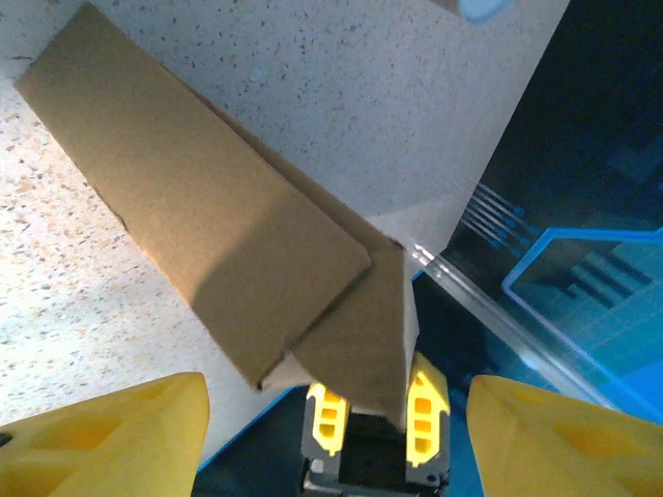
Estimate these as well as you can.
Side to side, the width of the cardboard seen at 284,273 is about 4.3 centimetres.
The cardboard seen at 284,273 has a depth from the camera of 9.3 centimetres.
